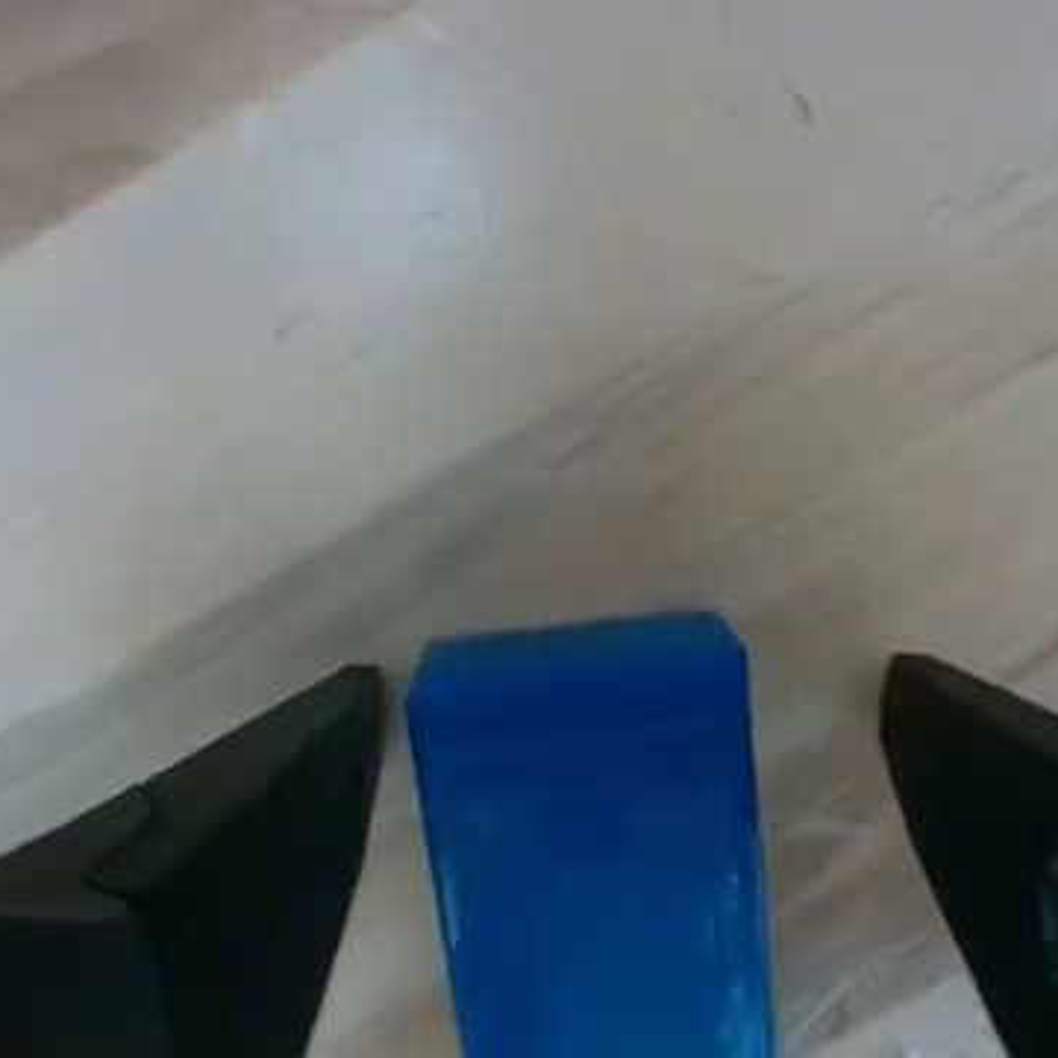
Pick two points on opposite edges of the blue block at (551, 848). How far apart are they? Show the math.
Real span: about 3.3 cm
Endpoints: (434, 858), (760, 832)
Span in pixels = sqrt((760 - 434)^2 + (858 - 832)^2) = 327 px
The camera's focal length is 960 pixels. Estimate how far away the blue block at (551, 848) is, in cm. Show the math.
Depth = focal length * real span / span in pixels = 960 * 3.3 / 327 = 9.7 cm
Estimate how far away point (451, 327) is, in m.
0.103
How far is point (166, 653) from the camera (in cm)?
10.9
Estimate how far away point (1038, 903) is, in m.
0.078
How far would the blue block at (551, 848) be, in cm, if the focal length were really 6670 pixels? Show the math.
Depth = focal length * real span / span in pixels = 6670 * 3.3 / 327 = 67.3 cm
